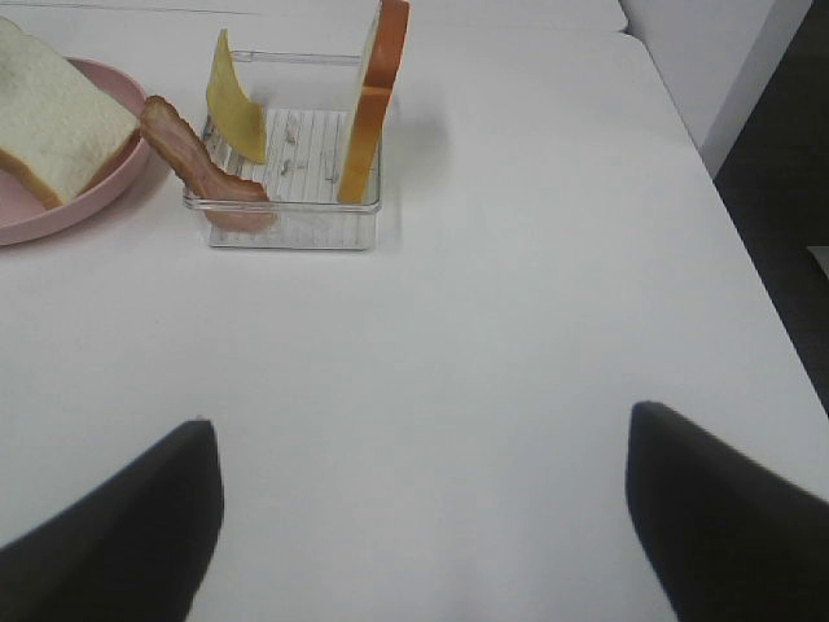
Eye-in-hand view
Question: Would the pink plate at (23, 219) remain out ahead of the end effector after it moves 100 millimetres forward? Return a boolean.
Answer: True

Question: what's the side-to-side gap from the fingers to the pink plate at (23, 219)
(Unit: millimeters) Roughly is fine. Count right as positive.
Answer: -251

